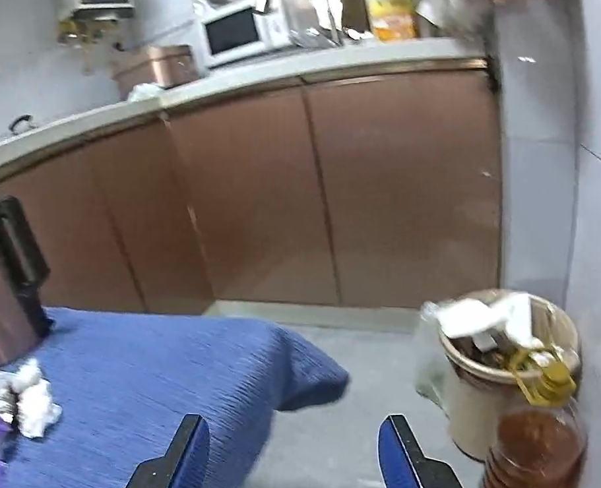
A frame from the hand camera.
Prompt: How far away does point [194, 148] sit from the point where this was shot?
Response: 45.2 inches.

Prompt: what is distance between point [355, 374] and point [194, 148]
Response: 30.8 inches.

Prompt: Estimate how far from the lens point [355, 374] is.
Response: 40.8 inches.

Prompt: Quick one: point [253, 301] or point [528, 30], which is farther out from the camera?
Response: Point [253, 301].

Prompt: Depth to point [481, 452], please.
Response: 26.6 inches.

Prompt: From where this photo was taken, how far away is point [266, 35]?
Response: 55.8 inches.

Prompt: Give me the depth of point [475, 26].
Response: 24.7 inches.

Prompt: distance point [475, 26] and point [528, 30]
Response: 3.9 inches.

